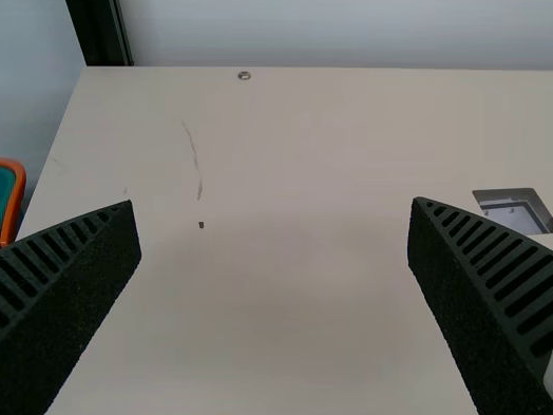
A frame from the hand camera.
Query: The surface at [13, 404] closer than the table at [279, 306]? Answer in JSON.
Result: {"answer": true}
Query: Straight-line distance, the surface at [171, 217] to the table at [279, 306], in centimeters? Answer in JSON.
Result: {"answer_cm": 11.0}
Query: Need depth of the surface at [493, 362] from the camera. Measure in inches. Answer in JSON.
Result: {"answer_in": 2.9}
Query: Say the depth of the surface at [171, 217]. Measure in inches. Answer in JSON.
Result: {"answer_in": 12.5}
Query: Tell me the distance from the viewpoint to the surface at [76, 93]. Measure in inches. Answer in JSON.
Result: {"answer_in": 16.5}
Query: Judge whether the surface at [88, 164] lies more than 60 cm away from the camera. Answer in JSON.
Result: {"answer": false}
